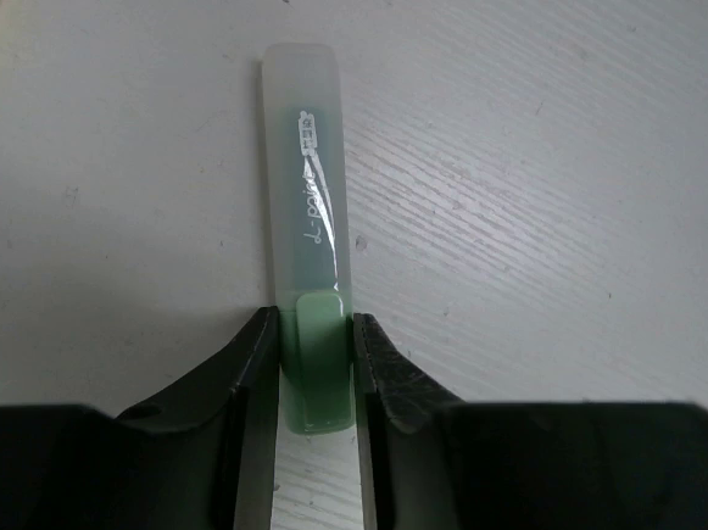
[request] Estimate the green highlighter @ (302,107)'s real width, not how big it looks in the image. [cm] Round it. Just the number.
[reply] 2
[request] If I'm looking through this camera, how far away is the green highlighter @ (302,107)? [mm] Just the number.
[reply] 144
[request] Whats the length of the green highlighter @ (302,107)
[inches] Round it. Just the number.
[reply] 5
